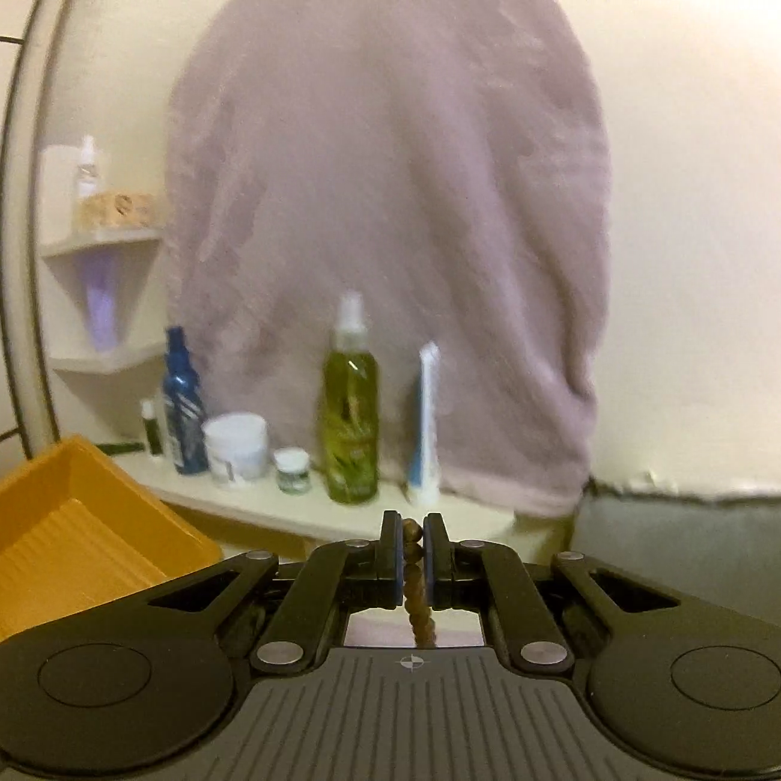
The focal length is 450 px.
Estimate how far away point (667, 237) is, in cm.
33.3
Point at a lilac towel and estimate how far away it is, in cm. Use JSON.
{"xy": [388, 241], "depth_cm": 35.3}
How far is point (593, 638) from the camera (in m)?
0.062
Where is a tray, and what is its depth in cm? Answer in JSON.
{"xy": [52, 541], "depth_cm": 31.8}
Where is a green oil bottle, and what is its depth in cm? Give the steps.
Pixel: (351, 421)
Endpoints: (348, 295), (348, 504)
Apparent size = 504 - 295 = 209 px
Physical size ≈ 17.9 cm
Depth = focal length × physical size / apparent size = 450 × 17.9 / 209 = 38.5 cm
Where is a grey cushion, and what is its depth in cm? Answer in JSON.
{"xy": [743, 541], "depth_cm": 19.1}
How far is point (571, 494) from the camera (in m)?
0.385
